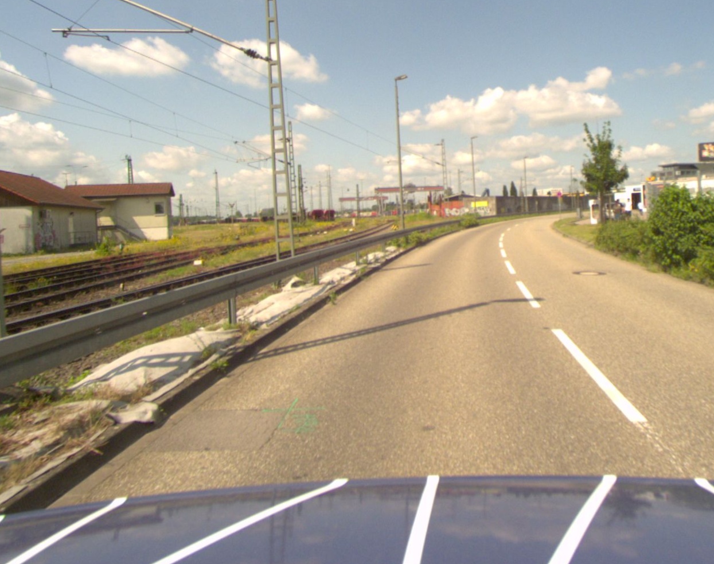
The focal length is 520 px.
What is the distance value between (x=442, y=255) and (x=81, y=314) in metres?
11.5

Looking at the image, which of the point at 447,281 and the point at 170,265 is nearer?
the point at 447,281

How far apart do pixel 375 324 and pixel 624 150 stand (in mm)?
24668

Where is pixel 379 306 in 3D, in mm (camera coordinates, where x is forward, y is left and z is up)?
(9543, -479, -409)

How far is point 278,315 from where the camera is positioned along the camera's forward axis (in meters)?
8.80

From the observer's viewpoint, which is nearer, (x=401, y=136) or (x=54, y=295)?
(x=54, y=295)

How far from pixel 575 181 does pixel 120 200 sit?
155 feet

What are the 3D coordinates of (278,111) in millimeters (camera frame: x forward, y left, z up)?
(11797, 1697, 3858)

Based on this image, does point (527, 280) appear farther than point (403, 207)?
No

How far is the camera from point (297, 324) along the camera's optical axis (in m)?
7.84

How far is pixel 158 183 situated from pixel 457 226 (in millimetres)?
35548

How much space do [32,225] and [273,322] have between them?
36881 mm

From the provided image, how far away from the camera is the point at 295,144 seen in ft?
122

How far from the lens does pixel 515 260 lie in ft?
53.0

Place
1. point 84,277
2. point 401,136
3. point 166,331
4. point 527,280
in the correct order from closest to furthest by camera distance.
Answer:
point 166,331 < point 527,280 < point 84,277 < point 401,136

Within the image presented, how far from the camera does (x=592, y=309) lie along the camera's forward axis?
8154 mm

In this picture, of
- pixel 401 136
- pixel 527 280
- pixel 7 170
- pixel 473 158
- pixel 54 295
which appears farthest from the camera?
pixel 473 158

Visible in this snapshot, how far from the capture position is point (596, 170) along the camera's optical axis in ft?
89.1

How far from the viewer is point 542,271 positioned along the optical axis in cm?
1327

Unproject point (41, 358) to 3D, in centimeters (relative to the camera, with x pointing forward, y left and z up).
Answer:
(401, 208, -48)

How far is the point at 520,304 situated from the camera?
9.01 metres

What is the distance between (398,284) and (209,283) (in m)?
7.22

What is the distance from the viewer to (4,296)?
16.8 m
